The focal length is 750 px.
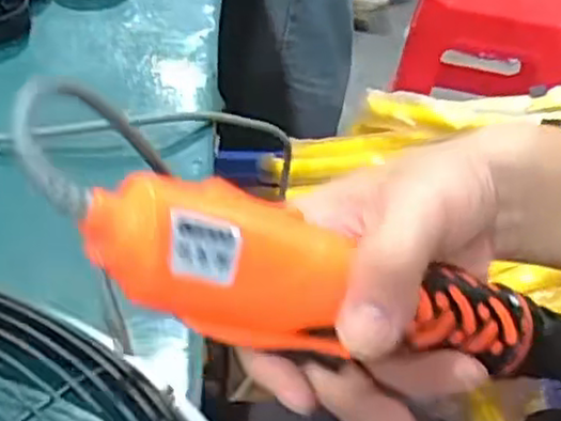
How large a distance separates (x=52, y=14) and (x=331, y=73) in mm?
702

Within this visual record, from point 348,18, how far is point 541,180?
2.975 feet

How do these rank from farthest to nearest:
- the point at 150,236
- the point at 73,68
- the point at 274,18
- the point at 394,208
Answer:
1. the point at 274,18
2. the point at 73,68
3. the point at 394,208
4. the point at 150,236

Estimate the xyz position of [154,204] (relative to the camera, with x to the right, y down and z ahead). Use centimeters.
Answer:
(-4.1, -0.2, 24.8)

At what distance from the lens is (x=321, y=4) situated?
1.163m

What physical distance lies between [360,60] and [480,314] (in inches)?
74.14

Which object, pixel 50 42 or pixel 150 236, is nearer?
pixel 150 236

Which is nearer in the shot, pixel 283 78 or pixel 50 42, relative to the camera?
pixel 50 42

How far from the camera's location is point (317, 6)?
3.816 ft

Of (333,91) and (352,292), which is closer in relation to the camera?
(352,292)

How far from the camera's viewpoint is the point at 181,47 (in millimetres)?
600

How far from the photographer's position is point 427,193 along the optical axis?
11.03 inches

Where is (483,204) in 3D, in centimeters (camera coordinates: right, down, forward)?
(8.4, -0.2, 30.8)

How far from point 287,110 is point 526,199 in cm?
96.3

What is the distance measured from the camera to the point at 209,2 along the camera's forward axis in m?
0.659

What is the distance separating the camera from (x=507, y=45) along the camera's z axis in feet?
4.322

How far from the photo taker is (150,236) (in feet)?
0.802

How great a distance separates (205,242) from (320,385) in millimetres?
84

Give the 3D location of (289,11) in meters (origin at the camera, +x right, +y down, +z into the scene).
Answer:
(0.013, -0.304, 1.145)

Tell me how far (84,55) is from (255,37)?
0.599 meters

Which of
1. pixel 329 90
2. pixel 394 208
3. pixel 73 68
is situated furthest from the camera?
pixel 329 90

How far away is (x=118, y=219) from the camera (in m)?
0.244

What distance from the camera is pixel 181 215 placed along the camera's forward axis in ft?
0.805
